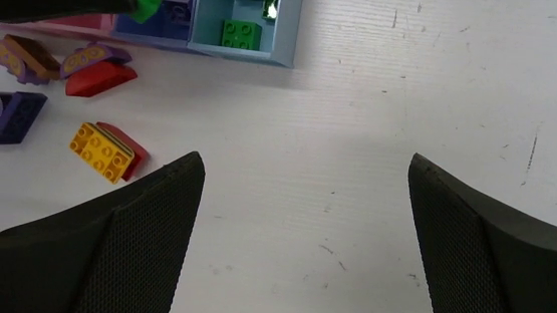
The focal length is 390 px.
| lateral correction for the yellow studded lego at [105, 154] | Left. |
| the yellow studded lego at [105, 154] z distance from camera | 38.1 centimeters. |
